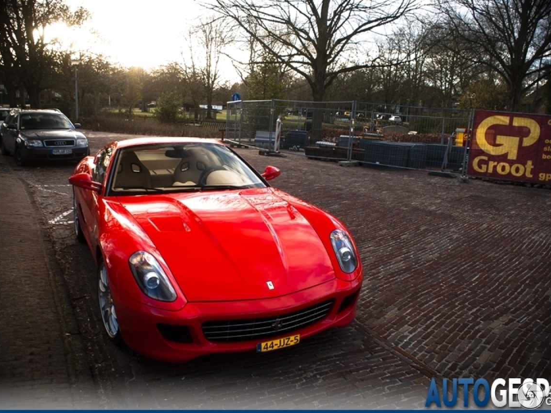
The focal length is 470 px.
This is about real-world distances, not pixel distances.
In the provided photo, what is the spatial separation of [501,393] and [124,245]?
2.70 m

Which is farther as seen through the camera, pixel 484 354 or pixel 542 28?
pixel 542 28

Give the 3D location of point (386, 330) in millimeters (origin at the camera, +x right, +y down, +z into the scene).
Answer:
(924, 1036, 3899)

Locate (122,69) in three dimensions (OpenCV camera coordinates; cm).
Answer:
(-1745, -1559, 5355)

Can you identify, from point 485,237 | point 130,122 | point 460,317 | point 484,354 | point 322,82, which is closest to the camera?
point 484,354

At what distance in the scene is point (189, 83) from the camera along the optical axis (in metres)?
54.4

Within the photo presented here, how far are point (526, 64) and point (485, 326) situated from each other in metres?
20.9

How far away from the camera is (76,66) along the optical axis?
39.1 meters

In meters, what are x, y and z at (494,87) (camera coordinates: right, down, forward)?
(14.56, -7.90, 31.10)

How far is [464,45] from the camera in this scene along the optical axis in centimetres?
2291

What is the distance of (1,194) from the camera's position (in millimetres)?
8989

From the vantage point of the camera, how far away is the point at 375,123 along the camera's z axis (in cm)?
1672

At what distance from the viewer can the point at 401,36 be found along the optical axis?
25054 mm

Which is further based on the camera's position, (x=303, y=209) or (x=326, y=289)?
(x=303, y=209)

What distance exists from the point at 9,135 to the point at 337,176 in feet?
33.3

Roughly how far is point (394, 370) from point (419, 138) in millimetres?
14626

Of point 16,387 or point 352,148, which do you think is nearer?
point 16,387

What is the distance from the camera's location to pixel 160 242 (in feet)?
10.8

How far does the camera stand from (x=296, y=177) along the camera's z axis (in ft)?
41.9

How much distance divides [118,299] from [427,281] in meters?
3.34

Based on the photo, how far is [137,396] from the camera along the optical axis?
2.89 m

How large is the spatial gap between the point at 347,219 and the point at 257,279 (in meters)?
5.05

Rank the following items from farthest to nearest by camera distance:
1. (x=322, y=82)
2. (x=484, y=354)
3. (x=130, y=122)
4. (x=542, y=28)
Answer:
(x=130, y=122) > (x=322, y=82) > (x=542, y=28) > (x=484, y=354)
